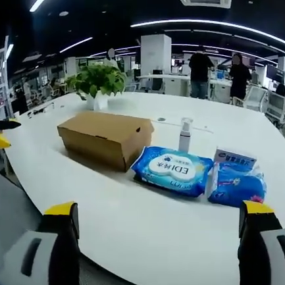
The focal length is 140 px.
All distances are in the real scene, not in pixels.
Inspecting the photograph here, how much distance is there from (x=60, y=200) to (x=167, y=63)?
5865 mm

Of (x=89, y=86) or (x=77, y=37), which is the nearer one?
(x=89, y=86)

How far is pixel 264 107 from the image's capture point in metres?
1.799

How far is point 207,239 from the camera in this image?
18.1 centimetres

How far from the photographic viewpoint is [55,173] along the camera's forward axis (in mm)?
354

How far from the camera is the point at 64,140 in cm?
44.7

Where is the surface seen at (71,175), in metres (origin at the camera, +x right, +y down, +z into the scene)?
(-0.202, 0.092, 0.346)

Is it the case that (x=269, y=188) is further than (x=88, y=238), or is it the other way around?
(x=269, y=188)

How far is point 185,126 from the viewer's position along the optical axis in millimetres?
333

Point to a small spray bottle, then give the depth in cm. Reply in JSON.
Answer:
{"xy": [185, 134], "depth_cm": 34.0}

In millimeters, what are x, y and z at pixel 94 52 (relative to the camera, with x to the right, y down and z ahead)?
(-2380, -4250, 5319)

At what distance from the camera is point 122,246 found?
7.40 inches

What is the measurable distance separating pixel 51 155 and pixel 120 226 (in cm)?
38.4

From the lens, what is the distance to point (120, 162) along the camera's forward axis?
349 mm

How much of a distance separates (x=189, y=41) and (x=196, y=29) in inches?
56.00

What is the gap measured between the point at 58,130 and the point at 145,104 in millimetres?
592

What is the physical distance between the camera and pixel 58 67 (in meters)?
4.948

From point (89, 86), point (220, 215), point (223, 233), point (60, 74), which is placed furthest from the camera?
point (60, 74)
